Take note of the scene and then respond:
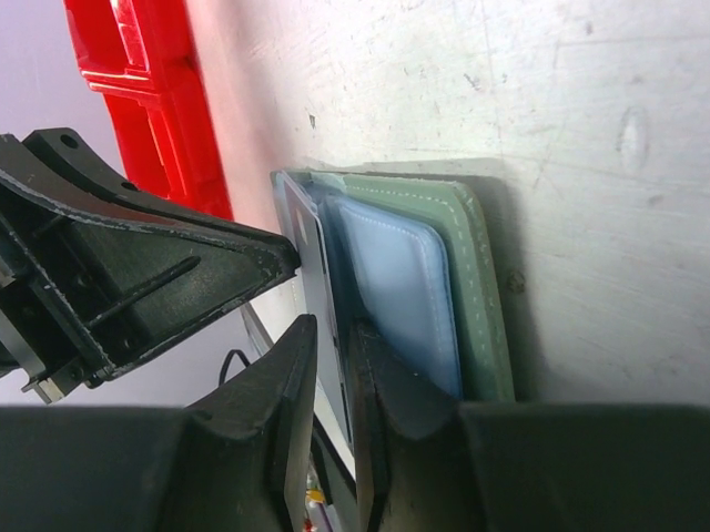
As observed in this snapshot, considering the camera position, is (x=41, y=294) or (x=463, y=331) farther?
(x=41, y=294)

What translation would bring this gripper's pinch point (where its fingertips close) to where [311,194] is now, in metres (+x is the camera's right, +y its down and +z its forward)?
(-0.006, -0.040, 0.001)

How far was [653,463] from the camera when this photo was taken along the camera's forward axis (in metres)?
0.03

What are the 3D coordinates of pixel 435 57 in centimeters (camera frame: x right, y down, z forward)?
(1.4, -3.5, 8.1)

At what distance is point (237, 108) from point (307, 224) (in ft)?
0.46

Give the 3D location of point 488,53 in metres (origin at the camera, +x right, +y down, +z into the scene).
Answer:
(0.019, -0.030, 0.069)

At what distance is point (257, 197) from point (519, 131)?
242mm

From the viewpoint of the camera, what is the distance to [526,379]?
8.7cm

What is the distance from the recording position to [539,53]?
6.1 centimetres

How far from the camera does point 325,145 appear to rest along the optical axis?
0.487 feet

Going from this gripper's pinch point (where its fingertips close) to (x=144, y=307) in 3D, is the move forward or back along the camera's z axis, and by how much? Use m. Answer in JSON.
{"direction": "forward", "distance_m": 0.039}

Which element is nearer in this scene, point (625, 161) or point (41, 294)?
point (625, 161)

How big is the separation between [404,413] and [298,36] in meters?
0.11

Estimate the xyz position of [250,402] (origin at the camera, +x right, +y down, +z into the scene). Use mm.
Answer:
(-17, 22, 78)

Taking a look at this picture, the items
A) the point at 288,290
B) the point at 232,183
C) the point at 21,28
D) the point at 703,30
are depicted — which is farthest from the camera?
the point at 21,28

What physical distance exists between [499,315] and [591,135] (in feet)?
0.12

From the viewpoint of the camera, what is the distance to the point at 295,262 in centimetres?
18.4

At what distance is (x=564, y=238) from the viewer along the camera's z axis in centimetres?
6.7

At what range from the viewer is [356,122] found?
12.1 cm

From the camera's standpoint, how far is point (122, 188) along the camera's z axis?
196 millimetres

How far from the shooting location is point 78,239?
7.17 inches

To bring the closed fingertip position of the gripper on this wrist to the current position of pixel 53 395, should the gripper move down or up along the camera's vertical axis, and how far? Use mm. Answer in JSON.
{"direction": "down", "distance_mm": 29}

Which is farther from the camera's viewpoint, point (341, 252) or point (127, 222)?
point (127, 222)

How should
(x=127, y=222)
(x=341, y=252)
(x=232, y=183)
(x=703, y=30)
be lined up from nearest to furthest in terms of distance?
(x=703, y=30) < (x=341, y=252) < (x=127, y=222) < (x=232, y=183)

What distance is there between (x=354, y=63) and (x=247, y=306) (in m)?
0.60

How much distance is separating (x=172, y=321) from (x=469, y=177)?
146mm

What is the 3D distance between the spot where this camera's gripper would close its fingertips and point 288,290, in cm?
15.8
